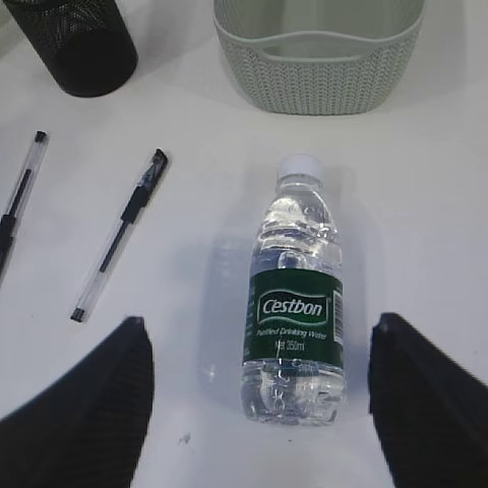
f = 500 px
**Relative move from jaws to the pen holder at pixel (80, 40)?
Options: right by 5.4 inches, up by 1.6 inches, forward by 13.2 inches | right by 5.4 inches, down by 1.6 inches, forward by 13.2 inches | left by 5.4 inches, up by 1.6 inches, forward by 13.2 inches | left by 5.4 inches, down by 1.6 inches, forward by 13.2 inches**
left by 5.4 inches, up by 1.6 inches, forward by 13.2 inches

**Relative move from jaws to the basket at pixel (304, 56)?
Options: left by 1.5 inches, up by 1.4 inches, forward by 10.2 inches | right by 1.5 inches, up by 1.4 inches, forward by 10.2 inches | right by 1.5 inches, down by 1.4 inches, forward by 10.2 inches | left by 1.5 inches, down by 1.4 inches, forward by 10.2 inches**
right by 1.5 inches, up by 1.4 inches, forward by 10.2 inches

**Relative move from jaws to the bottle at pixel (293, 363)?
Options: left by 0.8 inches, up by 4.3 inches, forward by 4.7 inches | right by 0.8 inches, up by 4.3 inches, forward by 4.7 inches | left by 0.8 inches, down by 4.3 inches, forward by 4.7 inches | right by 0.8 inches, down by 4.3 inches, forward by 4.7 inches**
right by 0.8 inches, down by 4.3 inches, forward by 4.7 inches

